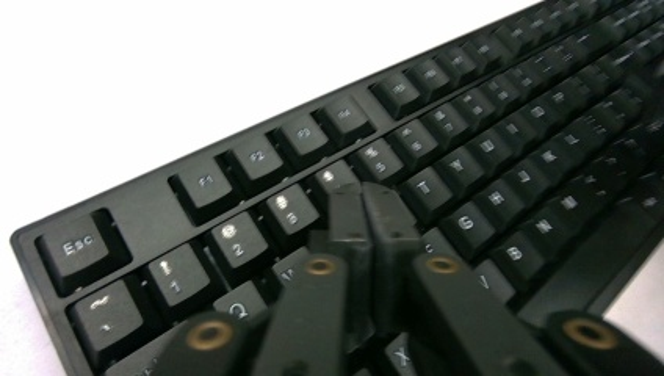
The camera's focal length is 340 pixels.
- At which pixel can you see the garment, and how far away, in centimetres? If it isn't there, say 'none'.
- none
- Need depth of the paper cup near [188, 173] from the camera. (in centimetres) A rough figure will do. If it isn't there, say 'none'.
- none
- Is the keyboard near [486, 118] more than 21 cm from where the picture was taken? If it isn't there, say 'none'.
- Nope.
